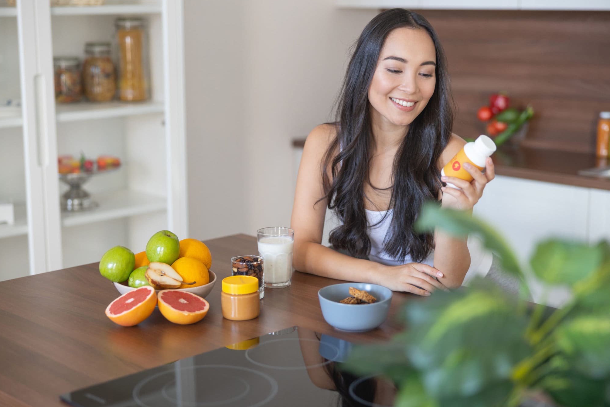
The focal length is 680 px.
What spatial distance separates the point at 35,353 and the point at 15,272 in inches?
59.2

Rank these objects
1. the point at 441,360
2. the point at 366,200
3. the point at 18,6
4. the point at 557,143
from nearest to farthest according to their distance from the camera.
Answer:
the point at 441,360 → the point at 366,200 → the point at 18,6 → the point at 557,143

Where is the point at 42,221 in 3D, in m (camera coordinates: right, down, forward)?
(-0.94, 0.07, 2.43)

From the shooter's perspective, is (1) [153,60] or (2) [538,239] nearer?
(2) [538,239]

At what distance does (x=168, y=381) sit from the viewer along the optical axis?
97cm

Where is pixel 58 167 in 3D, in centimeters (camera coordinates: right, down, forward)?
(-90, -13, 248)

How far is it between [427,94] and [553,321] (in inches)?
48.8

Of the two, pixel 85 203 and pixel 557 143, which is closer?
pixel 85 203

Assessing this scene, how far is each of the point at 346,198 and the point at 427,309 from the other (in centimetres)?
132

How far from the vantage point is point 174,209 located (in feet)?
9.01

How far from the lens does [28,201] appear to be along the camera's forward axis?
7.83 feet

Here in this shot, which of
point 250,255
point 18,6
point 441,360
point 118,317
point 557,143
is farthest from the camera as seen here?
point 557,143

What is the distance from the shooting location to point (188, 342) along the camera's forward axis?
1119mm

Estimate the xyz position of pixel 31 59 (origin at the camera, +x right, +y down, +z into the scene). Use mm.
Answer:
(-935, -492, 2313)

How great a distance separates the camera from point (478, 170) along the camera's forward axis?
131 centimetres

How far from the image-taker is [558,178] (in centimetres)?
254

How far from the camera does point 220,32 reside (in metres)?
3.05

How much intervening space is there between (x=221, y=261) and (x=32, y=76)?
1210 mm

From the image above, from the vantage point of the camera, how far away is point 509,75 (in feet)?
10.6

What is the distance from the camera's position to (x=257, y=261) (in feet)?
4.30

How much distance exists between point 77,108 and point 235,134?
86cm

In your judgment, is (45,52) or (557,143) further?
(557,143)

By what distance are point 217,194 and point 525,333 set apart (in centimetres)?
275
